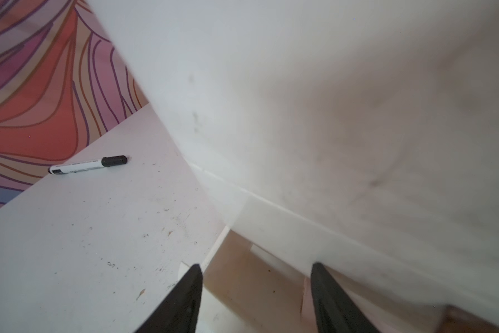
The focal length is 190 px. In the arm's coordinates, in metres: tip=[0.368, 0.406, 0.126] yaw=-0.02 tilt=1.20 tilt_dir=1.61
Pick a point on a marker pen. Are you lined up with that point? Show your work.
Marker pen: pixel (108, 162)
Where the gripper would land if lowered vertically: (274, 308)
Error right in the image: about -0.282 m
Error up in the image: about 0.198 m
Image right, in the arm's axes = (cos(yaw), sin(yaw)) = (cos(-0.02), sin(-0.02)) = (1.000, -0.020)
Image up, in the arm's axes = (-sin(yaw), cos(yaw)) = (0.020, 1.000)
Move = error right * image right + error up * image up = -0.282 * (1.000, -0.020) + 0.198 * (0.020, 1.000) = (-0.278, 0.204) m
New position = tip + move = (0.368, 0.406) + (-0.278, 0.204) = (0.090, 0.610) m
Distance to move = sqrt((-0.278)^2 + 0.204^2) = 0.345 m
Lined up (within 0.02 m)? 0.345 >= 0.02, so no
